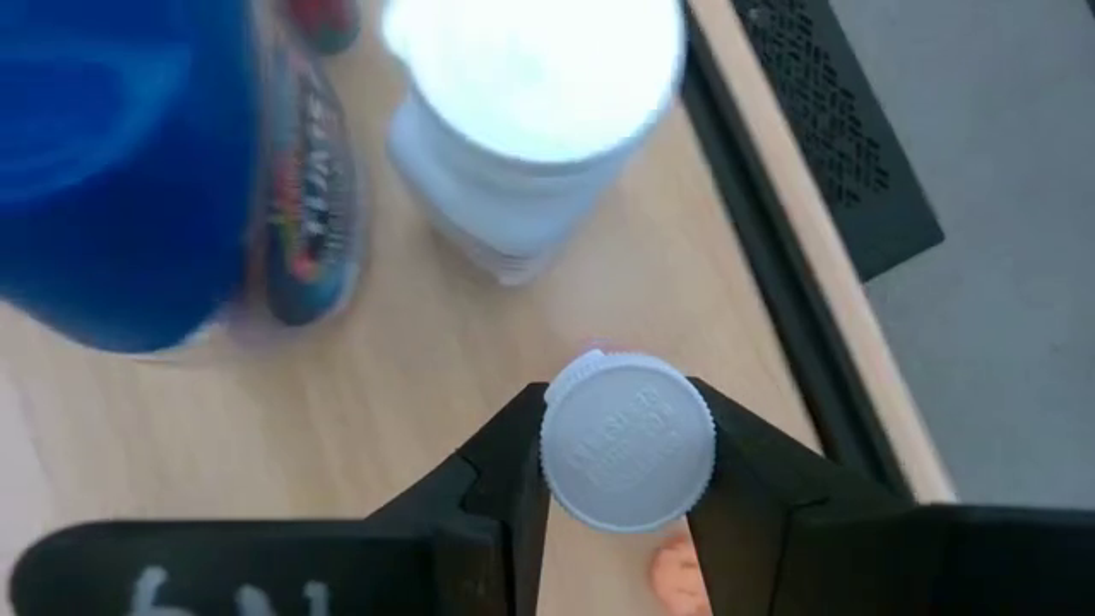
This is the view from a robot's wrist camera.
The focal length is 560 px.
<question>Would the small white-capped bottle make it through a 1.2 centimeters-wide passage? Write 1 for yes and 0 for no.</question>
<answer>0</answer>
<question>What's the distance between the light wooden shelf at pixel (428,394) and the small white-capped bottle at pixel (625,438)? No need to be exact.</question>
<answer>8 centimeters</answer>
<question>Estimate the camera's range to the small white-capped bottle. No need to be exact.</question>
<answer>8 centimeters</answer>
